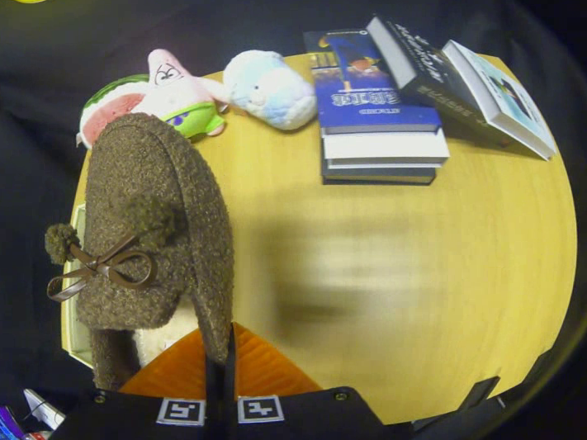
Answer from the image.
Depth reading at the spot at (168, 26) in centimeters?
42.3

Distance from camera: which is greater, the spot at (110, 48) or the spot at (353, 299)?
spot at (110, 48)

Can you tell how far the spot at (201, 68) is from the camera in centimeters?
58.3

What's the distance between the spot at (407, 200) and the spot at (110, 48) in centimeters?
76.2

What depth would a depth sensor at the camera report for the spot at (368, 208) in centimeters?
38.8

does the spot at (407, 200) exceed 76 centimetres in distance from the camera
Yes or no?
No.

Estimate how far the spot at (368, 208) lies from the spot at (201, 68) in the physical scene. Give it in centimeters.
58.4

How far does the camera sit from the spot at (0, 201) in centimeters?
50.2

